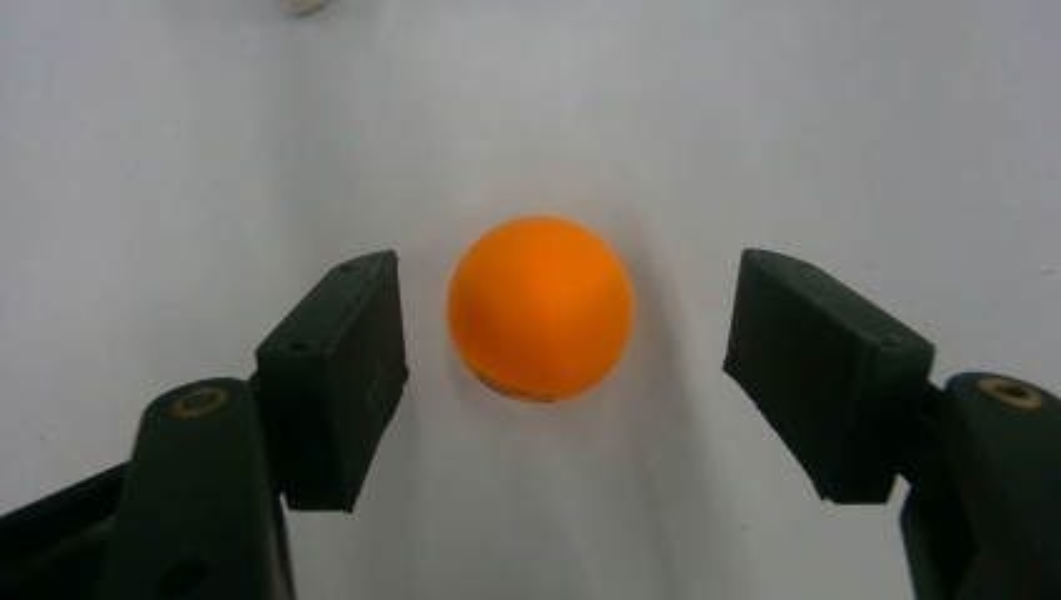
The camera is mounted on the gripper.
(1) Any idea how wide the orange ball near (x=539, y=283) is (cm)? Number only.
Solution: 3.7
